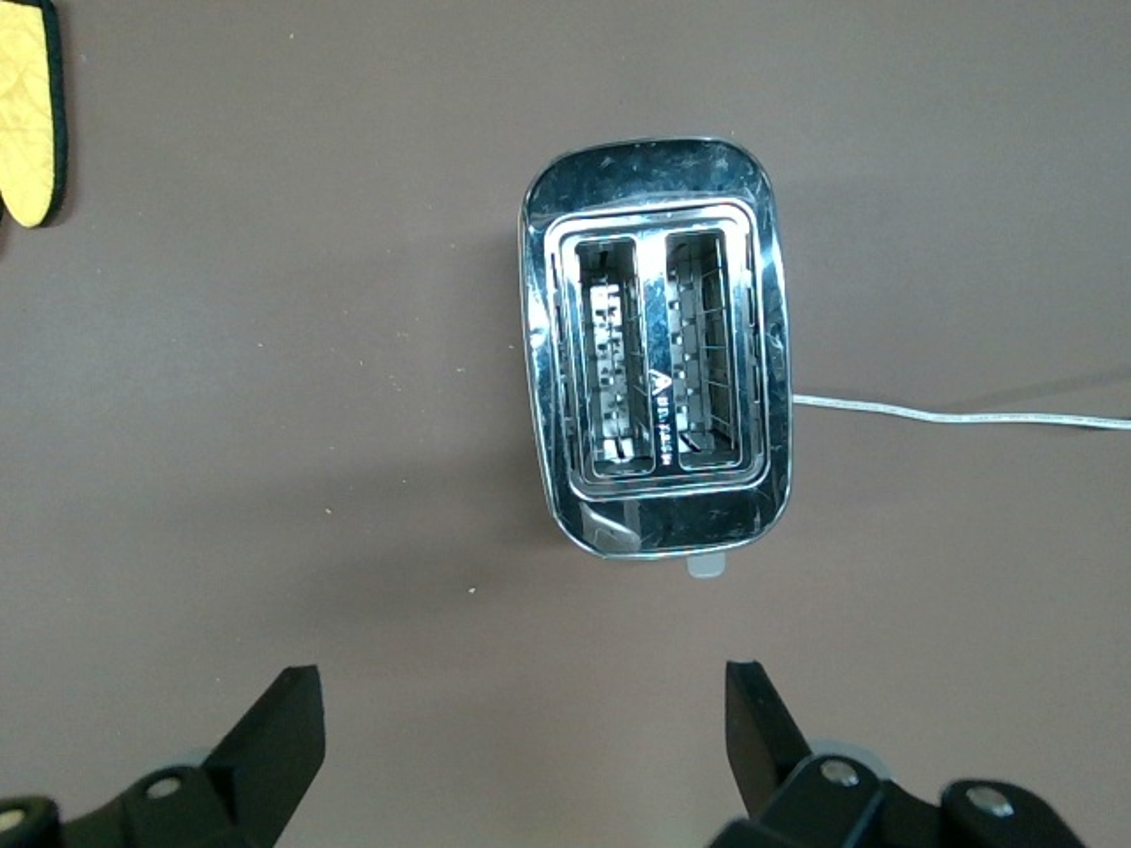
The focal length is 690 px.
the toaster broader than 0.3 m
no

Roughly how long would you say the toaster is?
0.244 m

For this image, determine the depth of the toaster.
0.402 m

